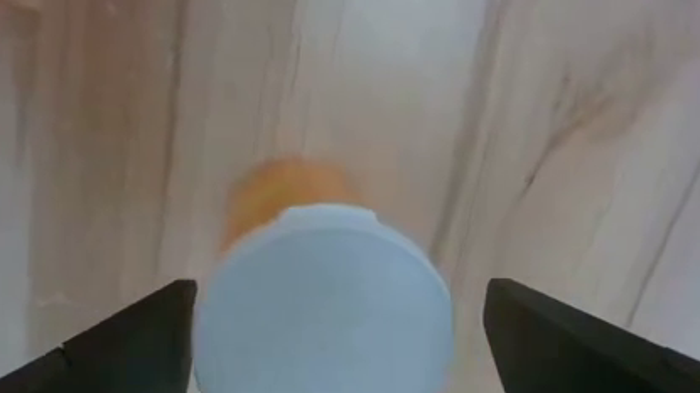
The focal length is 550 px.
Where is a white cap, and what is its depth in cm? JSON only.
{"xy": [324, 314], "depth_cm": 8.9}
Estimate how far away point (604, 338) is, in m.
0.077
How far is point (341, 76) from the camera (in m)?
0.145
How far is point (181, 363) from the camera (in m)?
0.093
